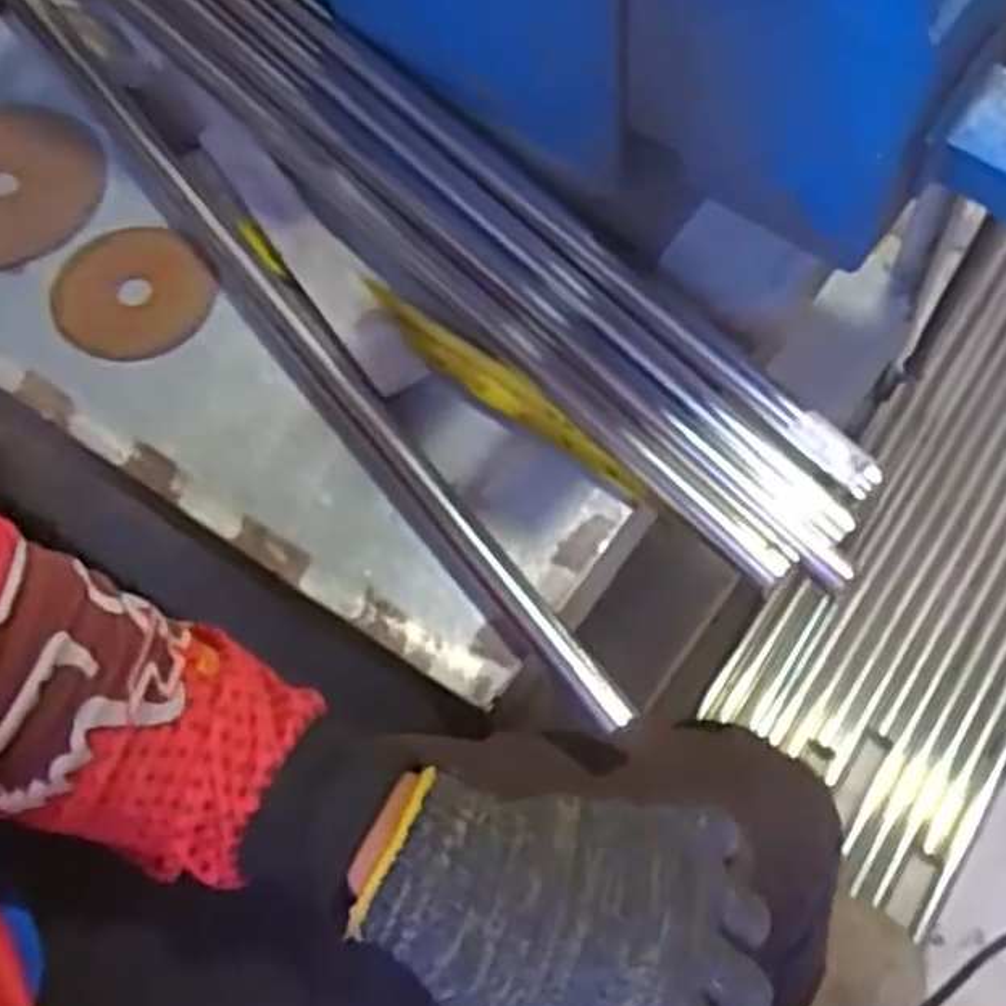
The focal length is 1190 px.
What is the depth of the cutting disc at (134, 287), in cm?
55.8
